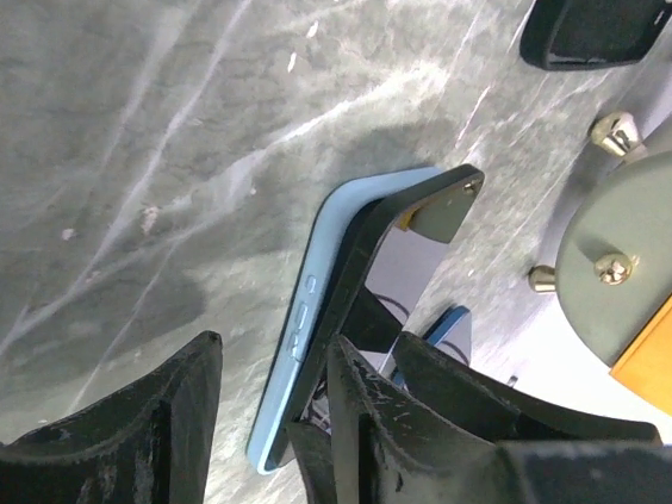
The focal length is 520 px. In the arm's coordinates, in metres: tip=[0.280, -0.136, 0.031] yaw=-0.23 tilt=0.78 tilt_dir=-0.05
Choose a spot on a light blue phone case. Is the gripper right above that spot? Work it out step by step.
Light blue phone case: at (360, 192)
Going straight down, the gripper lands at: (221, 299)
Offset right in the image ≈ 0.055 m
Offset up in the image ≈ 0.018 m
Image right, in the arm's axes = (cos(yaw), sin(yaw)) = (cos(-0.23), sin(-0.23)) = (0.974, -0.228)
Image up, in the arm's axes = (-sin(yaw), cos(yaw)) = (0.228, 0.974)
Move = offset right * image right + offset up * image up = 0.055 * (0.974, -0.228) + 0.018 * (0.228, 0.974) = (0.058, 0.005) m
Goal = tip + move = (0.280, -0.136) + (0.058, 0.005) = (0.338, -0.131) m
Distance to move = sqrt(0.058^2 + 0.005^2) = 0.058 m
Lined up (within 0.02 m)? 0.058 >= 0.02, so no
